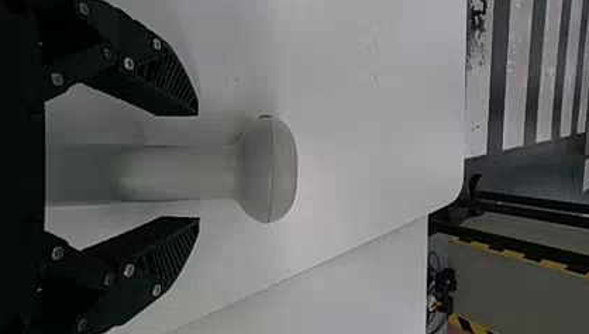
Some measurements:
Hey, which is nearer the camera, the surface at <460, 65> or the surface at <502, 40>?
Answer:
surface at <460, 65>
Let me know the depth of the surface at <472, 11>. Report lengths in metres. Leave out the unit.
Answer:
2.03
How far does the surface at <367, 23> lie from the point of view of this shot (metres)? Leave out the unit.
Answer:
0.31
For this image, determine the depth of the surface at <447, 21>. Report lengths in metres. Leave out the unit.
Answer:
0.41
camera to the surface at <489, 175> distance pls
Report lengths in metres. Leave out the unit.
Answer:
2.46
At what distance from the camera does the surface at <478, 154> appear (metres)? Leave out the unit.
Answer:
2.29
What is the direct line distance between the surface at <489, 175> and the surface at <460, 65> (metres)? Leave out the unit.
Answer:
2.44
